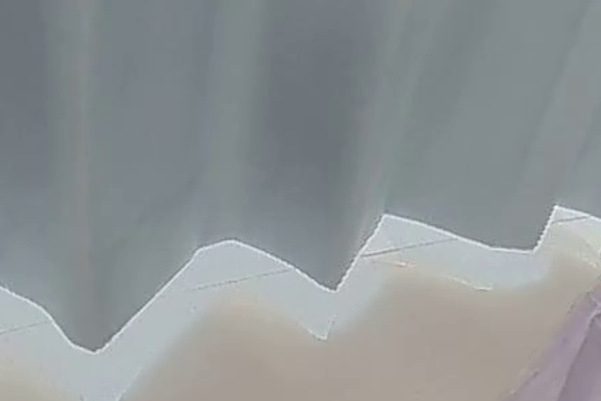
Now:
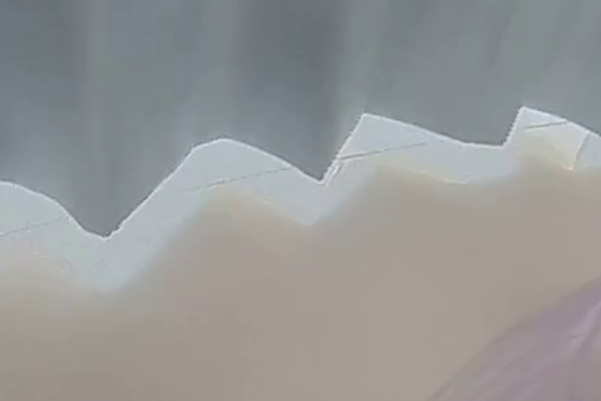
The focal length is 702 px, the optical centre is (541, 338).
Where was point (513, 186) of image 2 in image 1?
[542, 292]
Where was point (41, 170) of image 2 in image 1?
[27, 273]
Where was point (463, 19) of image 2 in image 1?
[490, 111]
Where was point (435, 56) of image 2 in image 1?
[459, 150]
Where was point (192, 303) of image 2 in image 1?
out of view
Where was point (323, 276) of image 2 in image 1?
[336, 392]
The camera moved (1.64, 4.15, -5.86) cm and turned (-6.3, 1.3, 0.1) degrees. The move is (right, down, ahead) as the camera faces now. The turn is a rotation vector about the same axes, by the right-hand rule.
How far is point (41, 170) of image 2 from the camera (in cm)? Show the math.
In image 1: (27, 273)
Lens distortion: too large to triangulate
Depth ≈ 51.0 cm
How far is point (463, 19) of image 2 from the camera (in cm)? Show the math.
In image 1: (490, 111)
Lens distortion: too large to triangulate
Depth ≈ 67.9 cm
